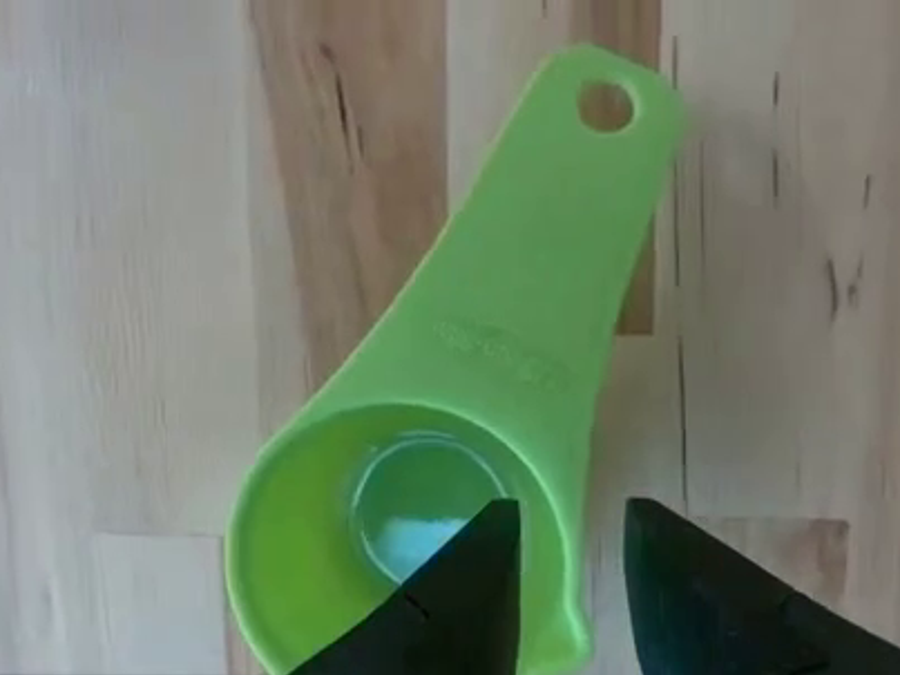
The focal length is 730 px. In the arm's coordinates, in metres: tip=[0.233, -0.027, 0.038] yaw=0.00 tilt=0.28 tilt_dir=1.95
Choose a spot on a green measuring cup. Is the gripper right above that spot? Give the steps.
Green measuring cup: at (447, 423)
Spot straight below the gripper: (582, 507)
Error right in the picture ~ -0.025 m
Error up in the picture ~ 0.014 m
Picture right, in the arm's axes = (cos(yaw), sin(yaw)) = (cos(0.00), sin(0.00)) = (1.000, 0.000)
Picture up, in the arm's axes = (-sin(yaw), cos(yaw)) = (0.000, 1.000)
Move = error right * picture right + error up * picture up = -0.025 * (1.000, 0.000) + 0.014 * (0.000, 1.000) = (-0.025, 0.014) m
Target = tip + move = (0.233, -0.027) + (-0.025, 0.014) = (0.208, -0.013) m
Length of the move = sqrt((-0.025)**2 + 0.014**2) = 0.029 m
Lined up (within 0.02 m)? 0.029 >= 0.02, so no
